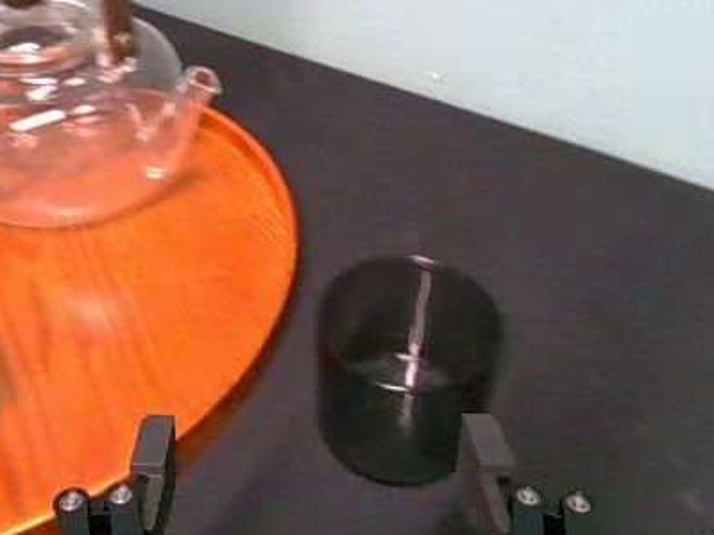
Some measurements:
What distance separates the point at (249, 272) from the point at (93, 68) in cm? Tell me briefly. Straight line: 12.5 cm.
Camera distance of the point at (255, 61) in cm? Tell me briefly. Looks like 51.8 cm.
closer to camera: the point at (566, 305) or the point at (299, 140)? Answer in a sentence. The nearer one is the point at (566, 305).
